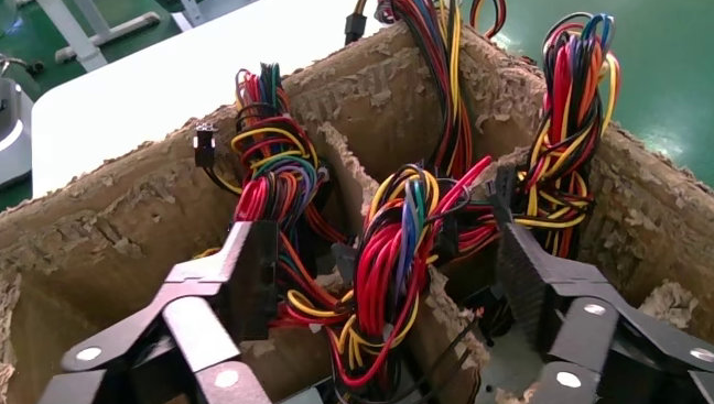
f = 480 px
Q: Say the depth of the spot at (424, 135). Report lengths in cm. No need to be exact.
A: About 32 centimetres from the camera.
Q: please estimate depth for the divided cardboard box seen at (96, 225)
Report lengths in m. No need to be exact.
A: Looks like 0.25 metres.
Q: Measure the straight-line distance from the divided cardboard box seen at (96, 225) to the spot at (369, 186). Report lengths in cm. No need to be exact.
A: Around 15 centimetres.
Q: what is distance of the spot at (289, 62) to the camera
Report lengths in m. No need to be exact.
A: Estimated at 0.74 metres.
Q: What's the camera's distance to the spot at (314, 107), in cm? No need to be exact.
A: I'd say 27 centimetres.
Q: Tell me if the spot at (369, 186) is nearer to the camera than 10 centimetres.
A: No.
